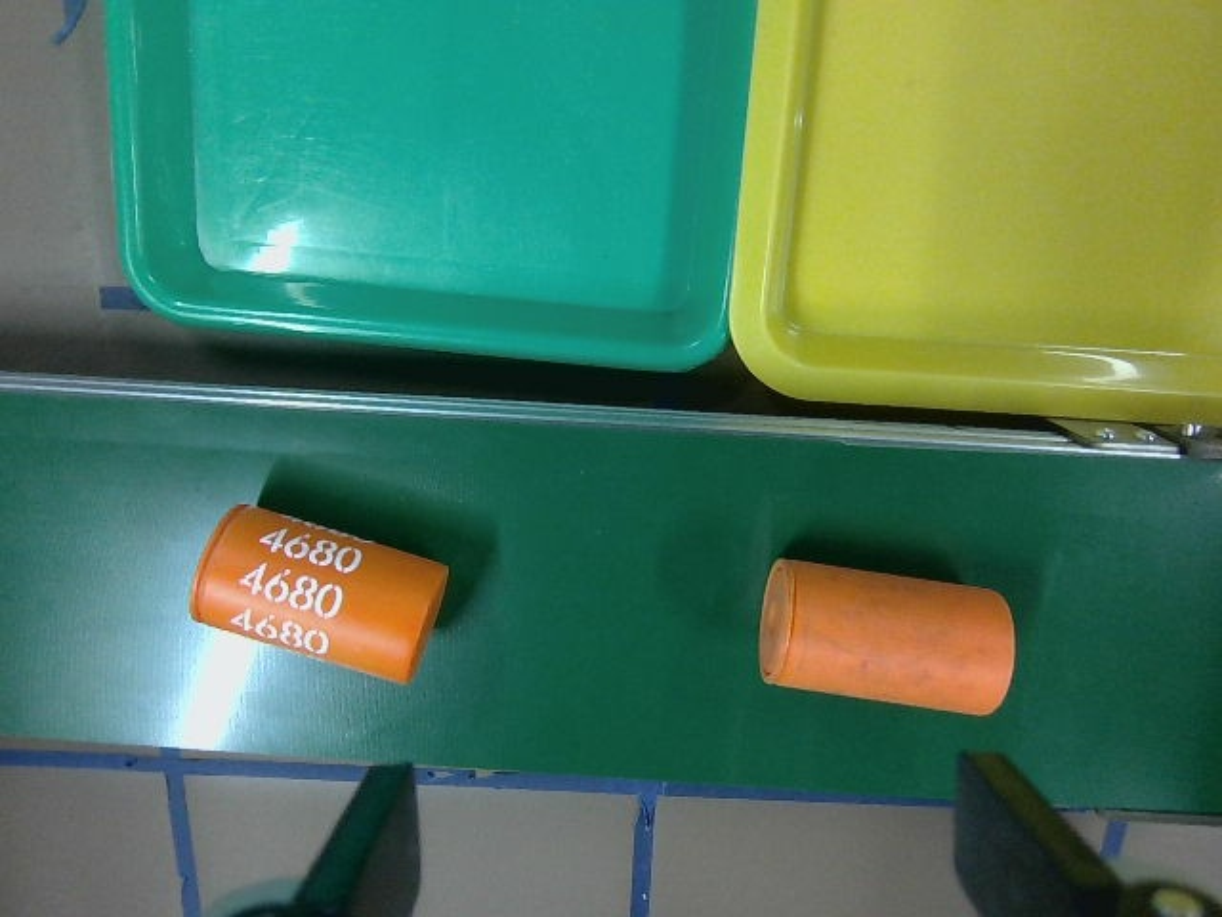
the plain orange cylinder at pixel (846, 631) aperture needed - 2 inches.
the plain orange cylinder at pixel (846, 631) overall length - 4 inches.
farther target (the plain orange cylinder at pixel (846, 631), the green tray at pixel (472, 176)) - The green tray.
